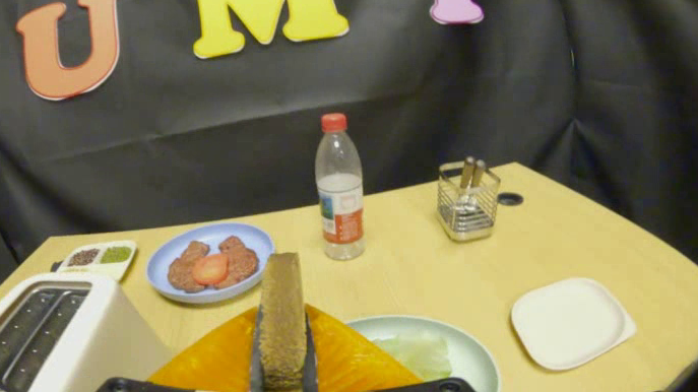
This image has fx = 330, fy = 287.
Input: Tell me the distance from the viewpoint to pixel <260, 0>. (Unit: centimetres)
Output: Depth: 58.7 cm.
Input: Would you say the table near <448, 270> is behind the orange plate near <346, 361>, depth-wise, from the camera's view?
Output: yes
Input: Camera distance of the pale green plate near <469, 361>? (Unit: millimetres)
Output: 267 mm.
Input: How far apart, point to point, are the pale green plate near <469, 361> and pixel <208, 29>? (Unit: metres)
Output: Estimated: 0.808 m.
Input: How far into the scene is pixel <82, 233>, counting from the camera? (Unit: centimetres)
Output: Looks like 64.6 cm.
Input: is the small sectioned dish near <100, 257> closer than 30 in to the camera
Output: yes
